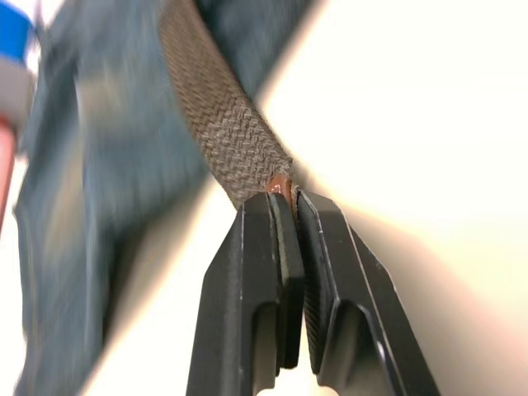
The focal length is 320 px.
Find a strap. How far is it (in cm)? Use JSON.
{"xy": [246, 158], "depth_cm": 12.5}
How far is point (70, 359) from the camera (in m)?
0.194
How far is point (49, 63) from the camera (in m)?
0.299
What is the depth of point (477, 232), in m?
0.080
